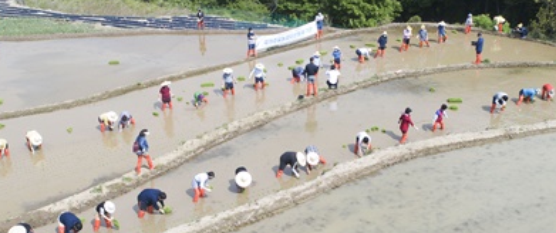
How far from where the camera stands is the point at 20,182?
16.3 metres

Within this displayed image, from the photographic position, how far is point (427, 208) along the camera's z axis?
14.7m

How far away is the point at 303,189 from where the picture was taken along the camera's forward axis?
1518cm

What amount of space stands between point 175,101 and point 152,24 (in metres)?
15.9

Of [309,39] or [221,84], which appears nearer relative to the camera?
[221,84]

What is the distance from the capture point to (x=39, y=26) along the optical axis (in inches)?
1461

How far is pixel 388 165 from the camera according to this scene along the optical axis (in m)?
16.9

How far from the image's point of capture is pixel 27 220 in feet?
45.6

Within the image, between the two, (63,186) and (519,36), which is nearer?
(63,186)

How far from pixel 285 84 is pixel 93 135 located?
8085 mm

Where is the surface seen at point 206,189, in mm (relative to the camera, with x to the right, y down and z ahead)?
(-1805, 1866, 15055)

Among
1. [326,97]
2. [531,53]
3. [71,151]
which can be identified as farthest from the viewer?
[531,53]

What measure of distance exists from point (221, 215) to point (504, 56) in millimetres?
19386

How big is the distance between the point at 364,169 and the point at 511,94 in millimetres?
9477

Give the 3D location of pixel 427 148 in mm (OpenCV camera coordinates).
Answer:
(4490, 962, 17547)

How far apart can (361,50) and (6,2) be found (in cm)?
3141

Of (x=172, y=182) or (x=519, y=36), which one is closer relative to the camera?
(x=172, y=182)

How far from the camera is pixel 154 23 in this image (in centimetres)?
3675

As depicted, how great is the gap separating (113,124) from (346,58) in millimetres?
12220

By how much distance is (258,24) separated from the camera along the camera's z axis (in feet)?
121

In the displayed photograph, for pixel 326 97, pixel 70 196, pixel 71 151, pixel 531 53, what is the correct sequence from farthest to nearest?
pixel 531 53
pixel 326 97
pixel 71 151
pixel 70 196

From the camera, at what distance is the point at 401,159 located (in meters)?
17.1

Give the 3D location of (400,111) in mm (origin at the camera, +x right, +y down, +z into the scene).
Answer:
(4345, -176, 20759)
